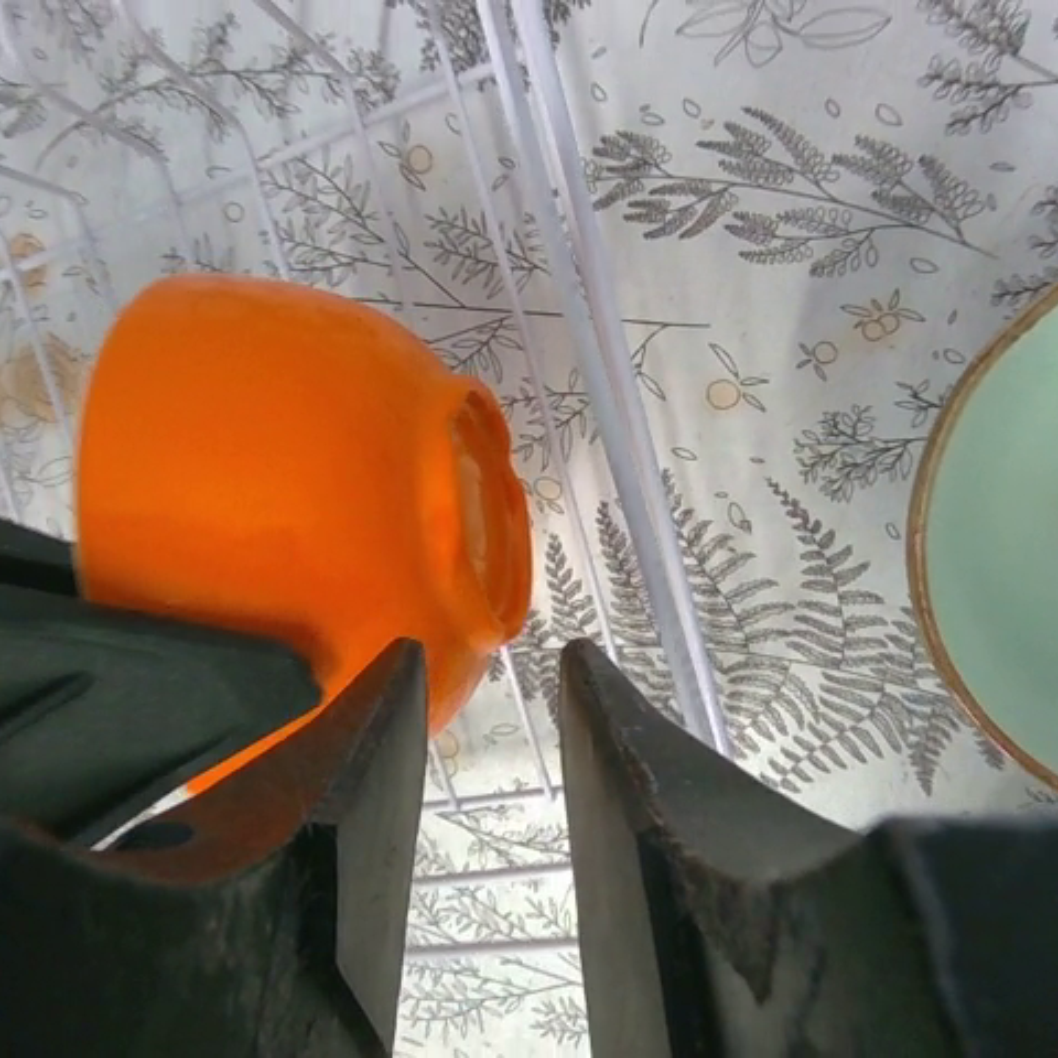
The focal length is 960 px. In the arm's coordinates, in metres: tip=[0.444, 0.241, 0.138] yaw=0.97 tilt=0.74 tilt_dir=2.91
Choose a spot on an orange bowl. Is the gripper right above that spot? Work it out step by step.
Orange bowl: at (303, 501)
Spot straight below the gripper: (641, 517)
Offset right in the image ≈ -0.032 m
Offset up in the image ≈ 0.023 m
Image right, in the arm's axes = (cos(yaw), sin(yaw)) = (cos(0.97), sin(0.97)) = (0.565, 0.825)
Image up, in the arm's axes = (-sin(yaw), cos(yaw)) = (-0.825, 0.565)
Move = offset right · image right + offset up · image up = -0.032 · (0.565, 0.825) + 0.023 · (-0.825, 0.565) = (-0.037, -0.013) m
Goal = tip + move = (0.444, 0.241) + (-0.037, -0.013) = (0.407, 0.228) m
Distance to move = √((-0.037)² + (-0.013)²) = 0.039 m
Lined up (within 0.02 m)? 0.039 ≥ 0.02, so no
